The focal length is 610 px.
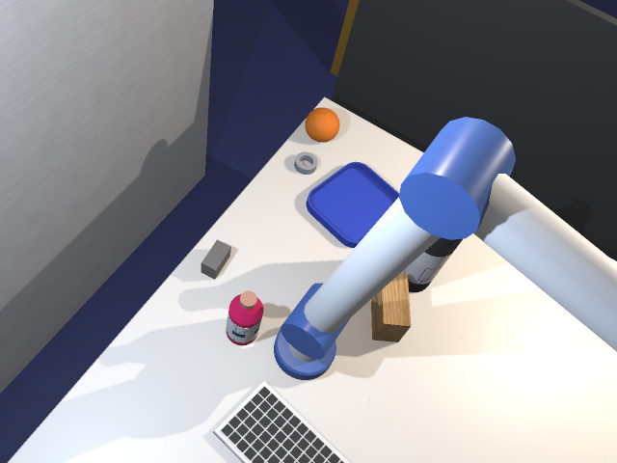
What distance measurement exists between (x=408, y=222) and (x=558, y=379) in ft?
2.486

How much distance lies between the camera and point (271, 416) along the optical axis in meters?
1.101

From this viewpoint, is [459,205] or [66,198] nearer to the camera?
[459,205]

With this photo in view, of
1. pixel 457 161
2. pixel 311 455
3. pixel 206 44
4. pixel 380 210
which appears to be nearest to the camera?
pixel 457 161

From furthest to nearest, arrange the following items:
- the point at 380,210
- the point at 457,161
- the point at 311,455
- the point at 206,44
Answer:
the point at 206,44 → the point at 380,210 → the point at 311,455 → the point at 457,161

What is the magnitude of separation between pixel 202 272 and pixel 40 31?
1.742 ft

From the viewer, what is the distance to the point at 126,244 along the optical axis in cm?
188.3

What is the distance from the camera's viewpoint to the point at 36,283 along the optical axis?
1.518 metres

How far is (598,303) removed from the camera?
606mm

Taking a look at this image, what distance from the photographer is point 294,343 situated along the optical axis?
3.509ft

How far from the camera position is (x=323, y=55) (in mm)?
2597

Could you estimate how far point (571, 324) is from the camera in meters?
1.334

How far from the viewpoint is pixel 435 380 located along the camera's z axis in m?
1.210

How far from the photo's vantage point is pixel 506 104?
1.413 m

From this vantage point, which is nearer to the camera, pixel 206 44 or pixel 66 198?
pixel 66 198

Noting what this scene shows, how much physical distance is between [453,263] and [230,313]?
539 mm

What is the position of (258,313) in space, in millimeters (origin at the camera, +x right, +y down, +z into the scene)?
(-89, 148, 1101)

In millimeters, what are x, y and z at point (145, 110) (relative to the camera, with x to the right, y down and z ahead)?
(-411, -305, 1539)

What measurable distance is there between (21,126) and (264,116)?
128.3 centimetres

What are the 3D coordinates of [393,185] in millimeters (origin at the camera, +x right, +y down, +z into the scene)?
(203, -109, 1454)

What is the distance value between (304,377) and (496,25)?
0.828 meters

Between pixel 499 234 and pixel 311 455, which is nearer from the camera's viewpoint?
pixel 499 234

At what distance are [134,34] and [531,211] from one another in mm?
1012
